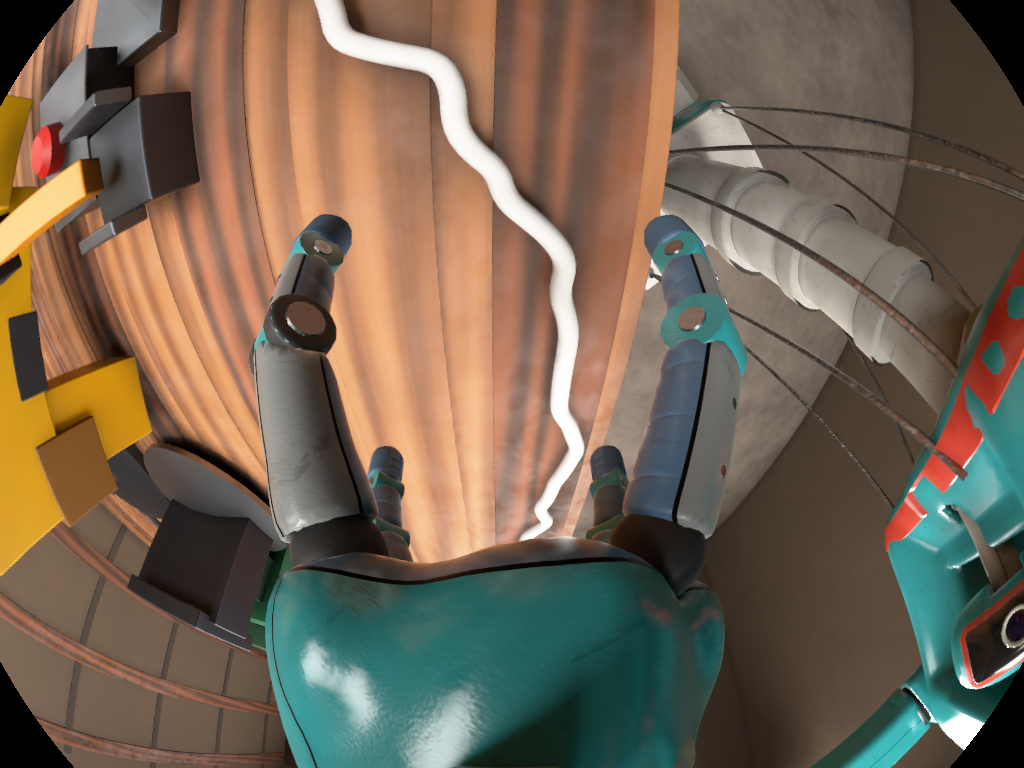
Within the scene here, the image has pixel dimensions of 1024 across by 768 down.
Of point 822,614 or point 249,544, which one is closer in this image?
point 249,544

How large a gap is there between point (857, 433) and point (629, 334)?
1803mm

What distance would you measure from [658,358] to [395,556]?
1.25 m

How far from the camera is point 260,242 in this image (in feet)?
0.59

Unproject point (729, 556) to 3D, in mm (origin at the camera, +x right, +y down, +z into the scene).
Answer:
(1616, 1281, 2039)

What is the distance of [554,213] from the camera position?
18.5 cm

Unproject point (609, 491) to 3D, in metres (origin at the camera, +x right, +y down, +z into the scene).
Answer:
(0.039, 0.043, 0.132)

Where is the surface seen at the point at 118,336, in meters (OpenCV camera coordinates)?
(-0.424, -0.051, 0.202)

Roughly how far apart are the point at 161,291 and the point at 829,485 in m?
2.30

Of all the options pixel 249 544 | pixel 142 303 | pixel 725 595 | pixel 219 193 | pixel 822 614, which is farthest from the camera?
pixel 725 595

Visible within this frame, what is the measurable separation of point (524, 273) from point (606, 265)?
52mm

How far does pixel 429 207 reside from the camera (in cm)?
17.9

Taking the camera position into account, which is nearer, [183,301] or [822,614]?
[183,301]

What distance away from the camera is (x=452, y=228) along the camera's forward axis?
0.19 meters

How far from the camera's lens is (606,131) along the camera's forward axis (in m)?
0.15

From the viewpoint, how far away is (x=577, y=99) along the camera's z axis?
0.465 ft

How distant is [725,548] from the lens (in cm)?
210.8

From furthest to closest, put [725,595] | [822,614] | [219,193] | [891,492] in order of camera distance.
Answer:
1. [725,595]
2. [822,614]
3. [891,492]
4. [219,193]

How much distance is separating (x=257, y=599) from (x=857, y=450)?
7.089ft

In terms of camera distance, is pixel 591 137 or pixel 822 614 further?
pixel 822 614

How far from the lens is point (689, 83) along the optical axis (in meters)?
0.55

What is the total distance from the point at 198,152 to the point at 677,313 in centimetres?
28.6

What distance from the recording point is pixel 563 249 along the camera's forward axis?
18.8 centimetres
